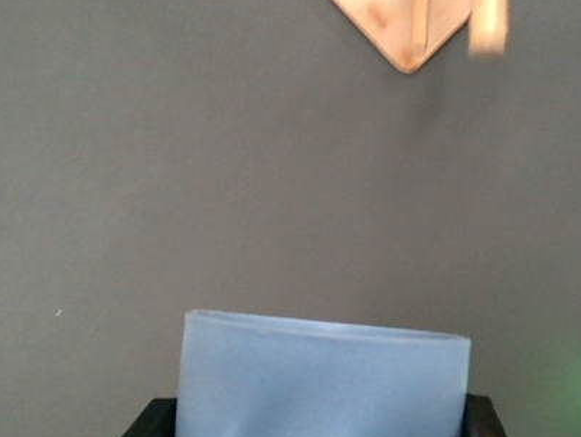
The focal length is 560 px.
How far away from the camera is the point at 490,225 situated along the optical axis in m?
0.497

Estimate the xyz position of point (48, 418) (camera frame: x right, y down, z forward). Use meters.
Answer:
(-0.254, 0.212, 0.611)

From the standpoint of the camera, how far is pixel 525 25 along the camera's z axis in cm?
44.5

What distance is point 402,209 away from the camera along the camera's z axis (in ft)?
1.648

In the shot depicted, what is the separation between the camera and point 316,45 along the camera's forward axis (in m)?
0.470

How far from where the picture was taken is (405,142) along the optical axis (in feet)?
1.590

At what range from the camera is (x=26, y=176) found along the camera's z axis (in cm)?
53.3

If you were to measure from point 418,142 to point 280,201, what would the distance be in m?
0.135

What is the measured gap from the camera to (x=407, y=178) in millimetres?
493

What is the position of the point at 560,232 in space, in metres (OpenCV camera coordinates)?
(0.248, 0.013, 0.492)

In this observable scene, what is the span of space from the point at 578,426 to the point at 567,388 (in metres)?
0.049

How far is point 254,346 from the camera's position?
0.115 metres

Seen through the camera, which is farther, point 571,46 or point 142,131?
point 142,131

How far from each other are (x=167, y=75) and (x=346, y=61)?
0.504 ft

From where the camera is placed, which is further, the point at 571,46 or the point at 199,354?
the point at 571,46

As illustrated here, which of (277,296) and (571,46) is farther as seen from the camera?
(277,296)

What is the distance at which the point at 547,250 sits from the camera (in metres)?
0.498

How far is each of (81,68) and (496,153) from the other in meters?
0.368

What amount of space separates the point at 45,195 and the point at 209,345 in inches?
18.28

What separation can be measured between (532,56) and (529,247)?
0.171 m

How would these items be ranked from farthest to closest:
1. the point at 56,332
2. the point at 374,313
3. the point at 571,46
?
1. the point at 56,332
2. the point at 374,313
3. the point at 571,46

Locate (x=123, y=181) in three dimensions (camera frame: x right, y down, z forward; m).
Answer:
(-0.151, -0.034, 0.524)

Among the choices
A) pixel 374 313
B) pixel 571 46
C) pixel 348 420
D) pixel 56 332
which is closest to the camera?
pixel 348 420
